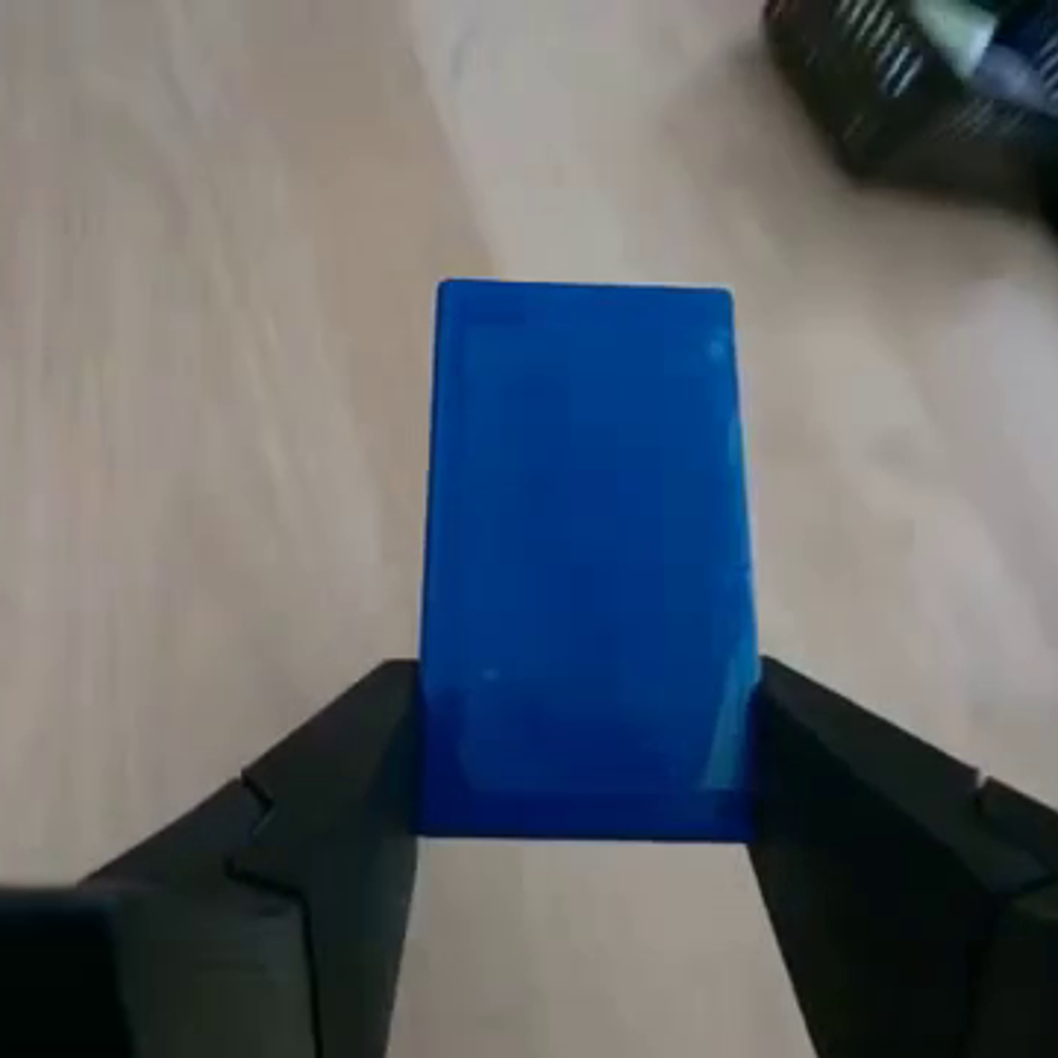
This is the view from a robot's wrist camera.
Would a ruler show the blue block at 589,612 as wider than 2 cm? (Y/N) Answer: Y
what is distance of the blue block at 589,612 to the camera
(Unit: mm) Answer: 98 mm
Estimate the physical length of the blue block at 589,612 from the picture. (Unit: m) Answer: 0.061 m
